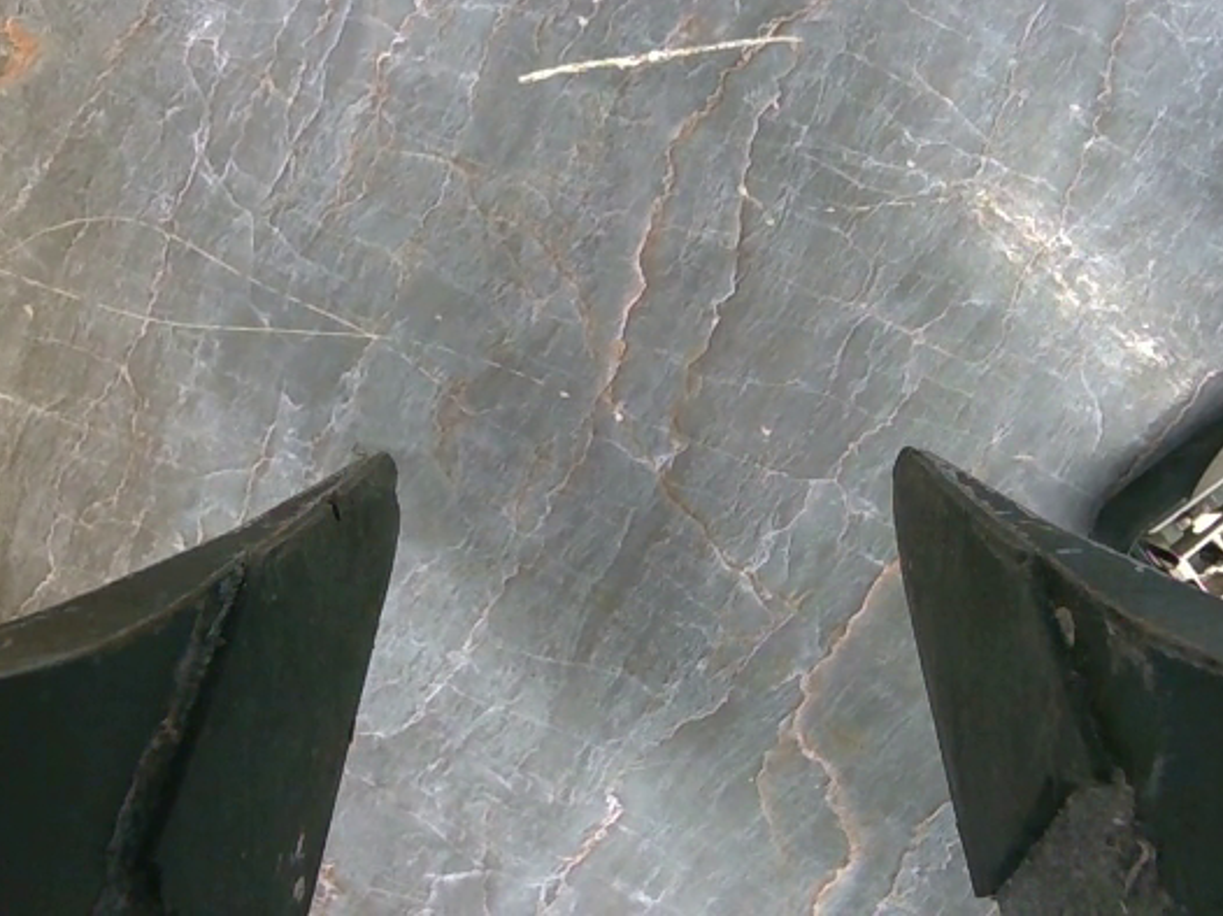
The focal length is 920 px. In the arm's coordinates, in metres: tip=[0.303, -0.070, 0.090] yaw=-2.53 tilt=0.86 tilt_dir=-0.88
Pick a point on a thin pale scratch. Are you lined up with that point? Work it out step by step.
Thin pale scratch: at (654, 56)
Spot straight below the gripper: (676, 433)
Offset right in the picture ≈ -0.006 m
Offset up in the picture ≈ 0.093 m
Picture right, in the arm's axes = (cos(yaw), sin(yaw)) = (cos(-2.53), sin(-2.53)) = (-0.819, -0.574)
Picture up, in the arm's axes = (-sin(yaw), cos(yaw)) = (0.574, -0.819)
Move = offset right × picture right + offset up × picture up = -0.006 × (-0.819, -0.574) + 0.093 × (0.574, -0.819) = (0.058, -0.073) m
New position = tip + move = (0.303, -0.070) + (0.058, -0.073) = (0.361, -0.143) m
Length of the move = √(0.058² + (-0.073)²) = 0.093 m
Lined up (within 0.02 m)? 0.093 ≥ 0.02, so no
